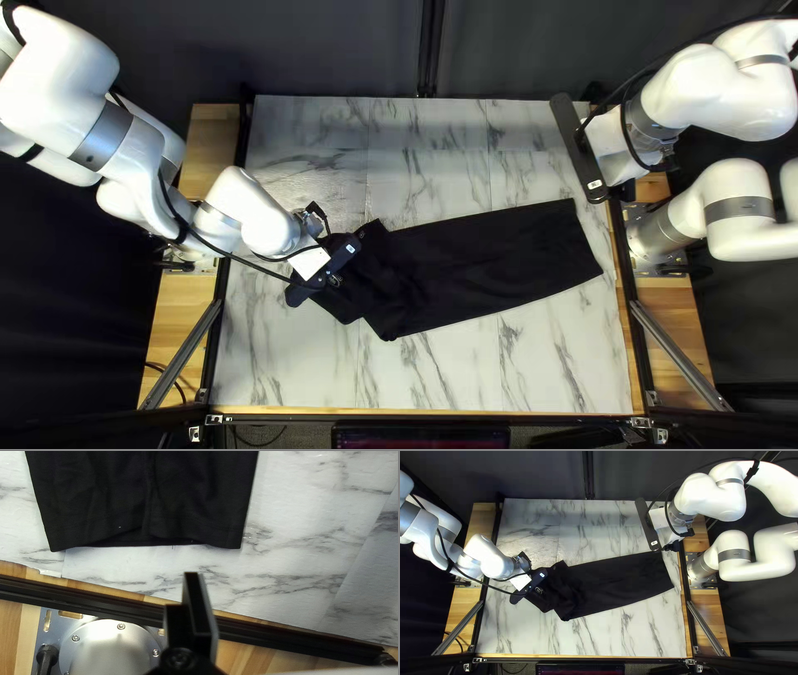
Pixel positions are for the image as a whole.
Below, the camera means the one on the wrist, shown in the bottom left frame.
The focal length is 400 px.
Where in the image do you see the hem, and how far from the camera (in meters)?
(141,536), 0.406 meters

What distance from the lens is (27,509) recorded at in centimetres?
38.1

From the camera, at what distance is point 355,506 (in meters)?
0.436

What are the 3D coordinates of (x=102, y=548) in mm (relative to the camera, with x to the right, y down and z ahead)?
(-102, -15, 411)

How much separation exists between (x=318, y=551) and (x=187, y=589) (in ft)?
1.141

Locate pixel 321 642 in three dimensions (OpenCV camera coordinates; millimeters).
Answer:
(145, 96, 499)

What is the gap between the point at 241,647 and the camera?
1.654 ft

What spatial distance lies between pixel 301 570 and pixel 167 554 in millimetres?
151

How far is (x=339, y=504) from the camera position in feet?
1.419

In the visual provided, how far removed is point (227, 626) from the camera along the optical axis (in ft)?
1.541

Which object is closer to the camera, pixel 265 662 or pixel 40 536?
pixel 40 536

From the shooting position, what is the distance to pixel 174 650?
108mm

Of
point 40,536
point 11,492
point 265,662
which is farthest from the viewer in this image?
point 265,662

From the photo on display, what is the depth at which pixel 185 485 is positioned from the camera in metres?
0.392

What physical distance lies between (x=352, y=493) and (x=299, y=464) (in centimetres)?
6.6

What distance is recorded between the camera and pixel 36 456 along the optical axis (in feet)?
1.165

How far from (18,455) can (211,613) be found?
31.4 centimetres

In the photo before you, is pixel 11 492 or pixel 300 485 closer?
pixel 11 492
